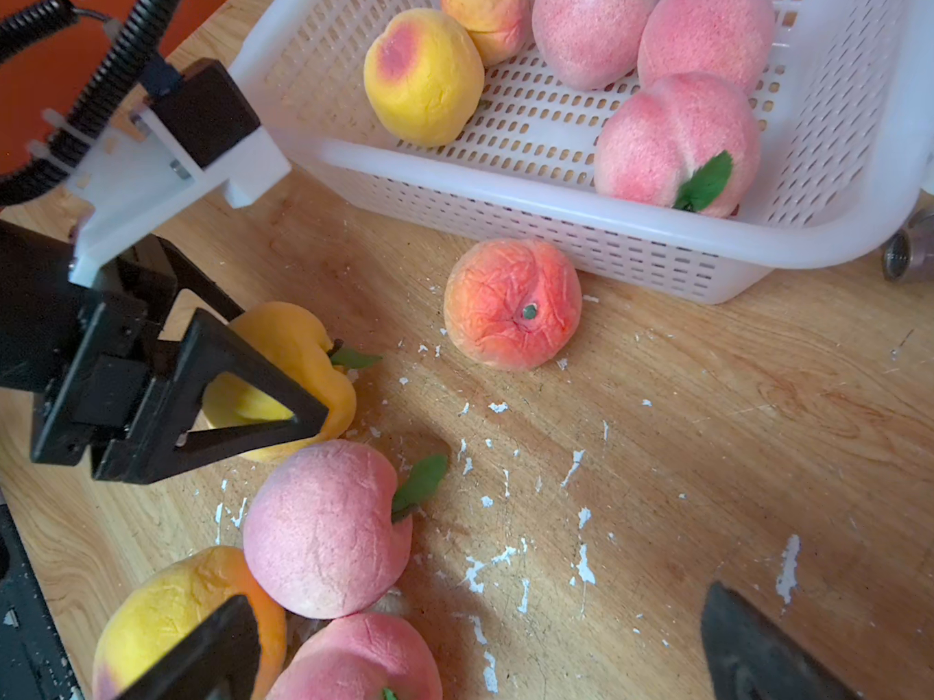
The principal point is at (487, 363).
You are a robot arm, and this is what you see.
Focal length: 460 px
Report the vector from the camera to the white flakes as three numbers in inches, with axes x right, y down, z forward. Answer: (2.0, 3.8, 8.9)
